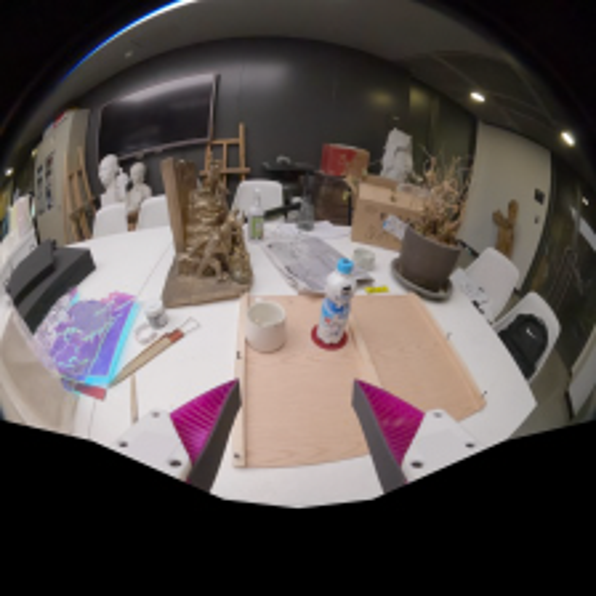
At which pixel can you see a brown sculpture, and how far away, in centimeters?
(211, 254), 61.1 centimeters

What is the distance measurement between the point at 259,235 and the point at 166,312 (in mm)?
507

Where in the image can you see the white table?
[347, 472]

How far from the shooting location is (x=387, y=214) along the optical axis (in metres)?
0.926

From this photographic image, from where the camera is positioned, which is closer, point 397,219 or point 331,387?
point 331,387

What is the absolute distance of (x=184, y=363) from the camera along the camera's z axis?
45.3cm

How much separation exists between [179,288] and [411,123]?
10.435 feet

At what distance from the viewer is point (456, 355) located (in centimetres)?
50.1

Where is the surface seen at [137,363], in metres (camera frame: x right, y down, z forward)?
(-0.370, 0.152, 0.417)

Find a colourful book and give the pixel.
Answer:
[89, 339]

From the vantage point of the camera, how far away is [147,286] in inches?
25.76

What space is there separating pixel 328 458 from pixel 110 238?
1.457m

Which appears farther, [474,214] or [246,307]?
[474,214]

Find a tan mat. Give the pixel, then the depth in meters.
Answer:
(320, 387), 0.444 meters

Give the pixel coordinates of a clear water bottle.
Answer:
(333, 309)

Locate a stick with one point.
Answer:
(134, 392)

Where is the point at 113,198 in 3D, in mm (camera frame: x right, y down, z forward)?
(-2000, -1057, 1681)

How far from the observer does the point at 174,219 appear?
1.879 ft

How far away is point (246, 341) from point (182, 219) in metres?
0.404

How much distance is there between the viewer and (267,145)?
2.049 metres

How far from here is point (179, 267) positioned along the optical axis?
64.9 centimetres

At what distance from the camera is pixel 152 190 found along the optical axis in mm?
2023

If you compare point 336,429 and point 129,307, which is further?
point 129,307
